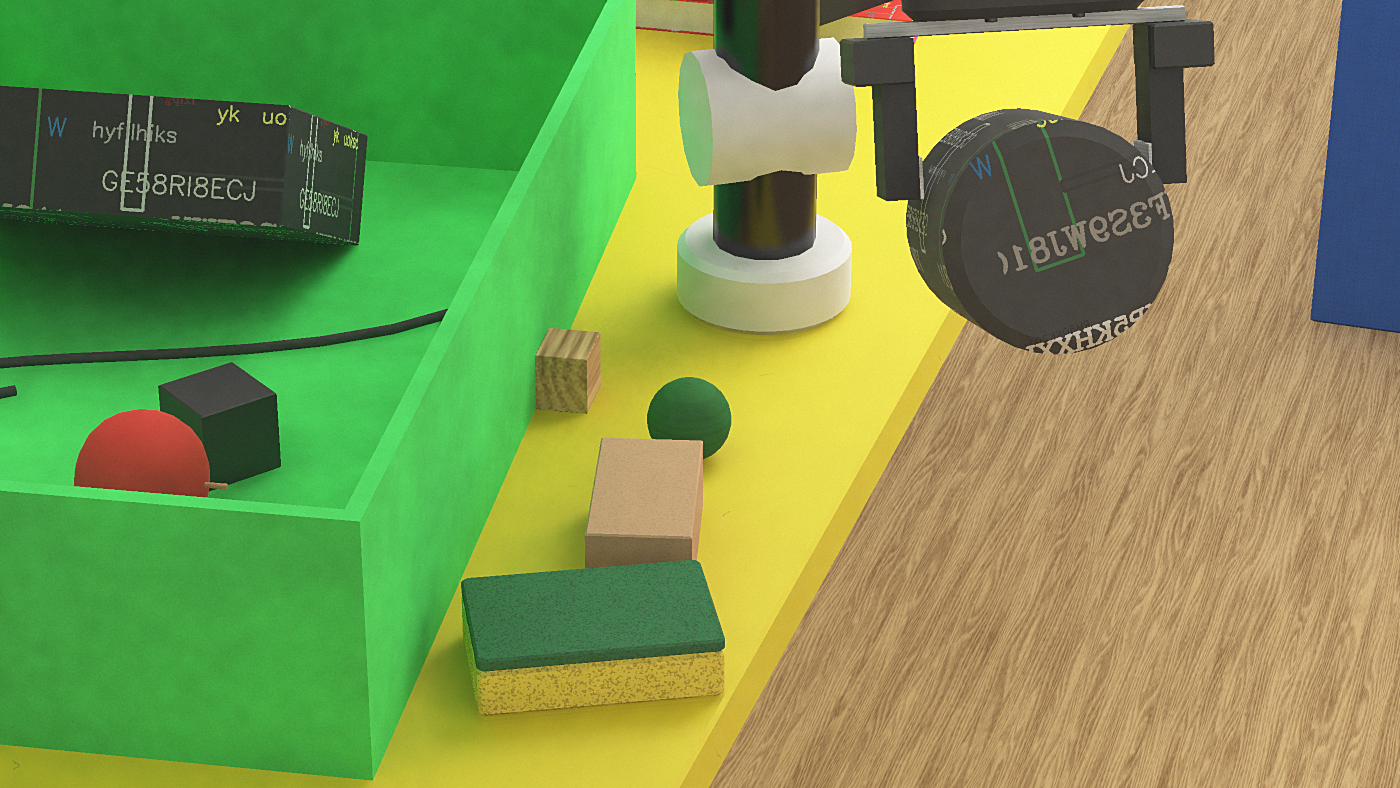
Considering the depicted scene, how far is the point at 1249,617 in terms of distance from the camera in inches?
122.48

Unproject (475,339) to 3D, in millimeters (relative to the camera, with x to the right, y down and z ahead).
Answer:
(-99, -24, 1460)

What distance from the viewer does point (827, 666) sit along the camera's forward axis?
303.2cm

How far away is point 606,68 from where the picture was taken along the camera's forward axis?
1.733 m

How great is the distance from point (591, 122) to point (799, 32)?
0.132 meters

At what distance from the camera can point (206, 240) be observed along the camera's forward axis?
5.817ft

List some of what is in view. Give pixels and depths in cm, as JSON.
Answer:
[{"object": "sponge", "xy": [592, 637], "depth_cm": 137.3}, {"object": "box", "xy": [645, 502], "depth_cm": 145.8}]

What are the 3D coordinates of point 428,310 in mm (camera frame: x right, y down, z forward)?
(-139, -43, 1700)

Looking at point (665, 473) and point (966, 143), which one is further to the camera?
point (665, 473)

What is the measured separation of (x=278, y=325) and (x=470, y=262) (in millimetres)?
119

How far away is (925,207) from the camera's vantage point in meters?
1.287

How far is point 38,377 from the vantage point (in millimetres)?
1632

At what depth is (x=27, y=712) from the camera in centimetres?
134.2

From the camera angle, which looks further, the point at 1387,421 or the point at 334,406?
the point at 1387,421

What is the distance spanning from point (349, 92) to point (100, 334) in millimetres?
248

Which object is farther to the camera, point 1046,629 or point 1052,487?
point 1052,487

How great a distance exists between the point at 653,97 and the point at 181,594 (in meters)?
0.724

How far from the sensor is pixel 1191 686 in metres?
3.005
